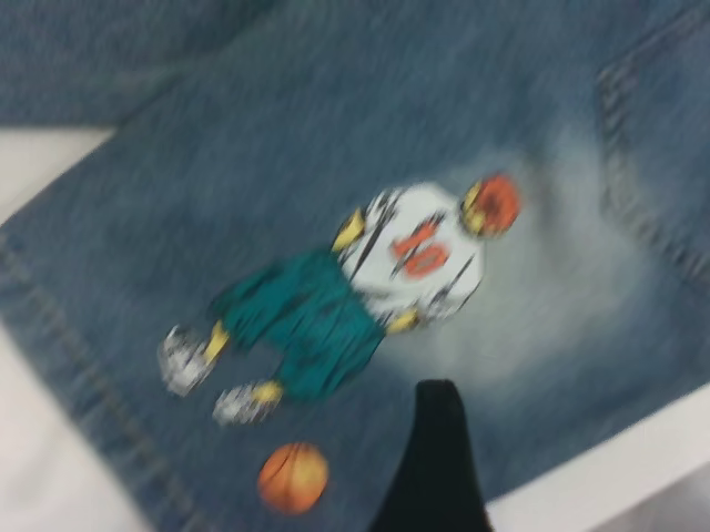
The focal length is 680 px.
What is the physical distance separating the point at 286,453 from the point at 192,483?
38 mm

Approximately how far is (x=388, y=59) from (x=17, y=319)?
0.175 metres

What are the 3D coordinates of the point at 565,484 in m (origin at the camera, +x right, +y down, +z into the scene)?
(0.084, 0.089, 0.286)

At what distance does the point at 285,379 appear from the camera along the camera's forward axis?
0.270 meters

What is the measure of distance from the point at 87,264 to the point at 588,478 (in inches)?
8.67

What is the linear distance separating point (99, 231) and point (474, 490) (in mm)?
212

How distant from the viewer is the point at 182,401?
26.7cm

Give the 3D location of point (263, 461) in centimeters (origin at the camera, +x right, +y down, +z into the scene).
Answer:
(-3.9, 7.5, 27.0)

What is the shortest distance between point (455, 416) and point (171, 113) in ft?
0.645

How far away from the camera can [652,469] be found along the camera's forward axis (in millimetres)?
289

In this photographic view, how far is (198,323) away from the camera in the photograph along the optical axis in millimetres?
267

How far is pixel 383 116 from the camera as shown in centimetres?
27.3

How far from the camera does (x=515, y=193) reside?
0.278 meters

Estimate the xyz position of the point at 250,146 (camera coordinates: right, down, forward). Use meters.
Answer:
(-0.044, -0.050, 0.268)

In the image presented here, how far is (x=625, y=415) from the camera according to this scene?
0.287 meters

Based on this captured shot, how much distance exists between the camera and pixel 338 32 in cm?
26.8

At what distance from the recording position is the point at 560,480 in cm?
28.6

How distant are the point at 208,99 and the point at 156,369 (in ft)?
0.351
